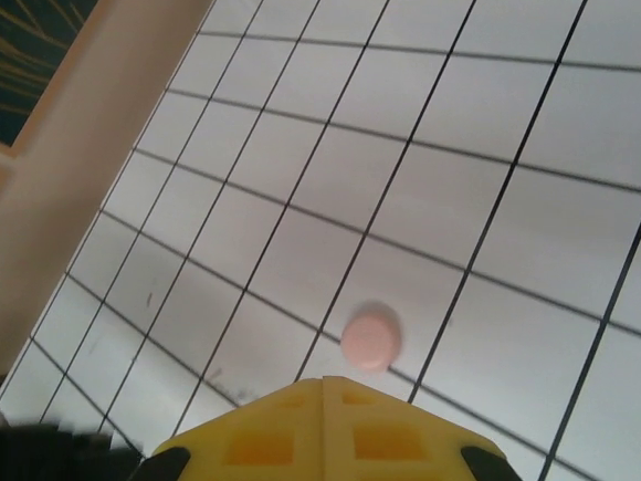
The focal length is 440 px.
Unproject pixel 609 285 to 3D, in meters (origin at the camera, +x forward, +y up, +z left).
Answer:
(0.311, -0.032, -0.205)

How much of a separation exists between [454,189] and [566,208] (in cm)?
8.9

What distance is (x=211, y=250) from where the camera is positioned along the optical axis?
0.494 meters

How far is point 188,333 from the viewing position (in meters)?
0.471

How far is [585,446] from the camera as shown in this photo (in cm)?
28.8

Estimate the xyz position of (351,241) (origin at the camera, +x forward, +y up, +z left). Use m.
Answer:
(0.416, -0.001, -0.030)

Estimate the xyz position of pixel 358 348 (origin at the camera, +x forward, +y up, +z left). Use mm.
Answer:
(361, -89, -31)

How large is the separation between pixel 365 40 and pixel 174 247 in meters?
0.328

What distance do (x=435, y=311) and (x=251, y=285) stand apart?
0.191 m

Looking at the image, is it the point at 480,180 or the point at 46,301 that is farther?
the point at 46,301

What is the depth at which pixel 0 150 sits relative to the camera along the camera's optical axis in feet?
1.832

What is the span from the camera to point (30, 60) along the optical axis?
553 millimetres

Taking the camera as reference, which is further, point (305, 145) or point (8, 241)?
point (8, 241)

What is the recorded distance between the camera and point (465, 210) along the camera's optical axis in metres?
0.376

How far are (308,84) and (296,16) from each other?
0.119 meters

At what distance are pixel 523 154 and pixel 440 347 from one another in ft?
0.578

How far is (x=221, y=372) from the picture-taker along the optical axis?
436mm

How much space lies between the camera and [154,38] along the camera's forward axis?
66.5cm

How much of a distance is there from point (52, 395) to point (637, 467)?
1.968ft

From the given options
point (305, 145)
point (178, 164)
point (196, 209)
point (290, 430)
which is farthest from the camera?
point (178, 164)

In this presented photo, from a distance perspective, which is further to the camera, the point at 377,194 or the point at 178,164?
the point at 178,164

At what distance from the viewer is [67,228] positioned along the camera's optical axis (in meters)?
0.648

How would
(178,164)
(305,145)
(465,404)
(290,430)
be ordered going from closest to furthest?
(290,430) → (465,404) → (305,145) → (178,164)
